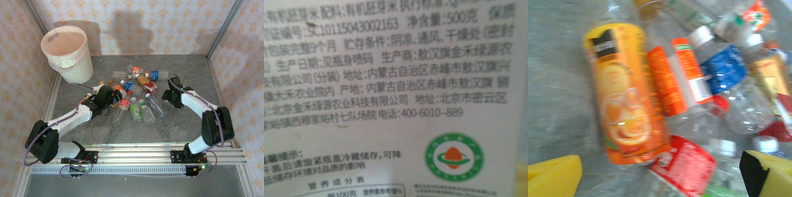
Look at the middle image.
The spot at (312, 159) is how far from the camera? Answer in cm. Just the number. 5.4
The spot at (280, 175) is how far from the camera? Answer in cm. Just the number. 5.4
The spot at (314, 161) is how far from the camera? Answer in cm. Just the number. 5.4
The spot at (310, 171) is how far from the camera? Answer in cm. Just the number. 5.5
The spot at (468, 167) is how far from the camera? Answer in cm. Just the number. 5.4
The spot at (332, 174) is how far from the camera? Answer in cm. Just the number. 5.5
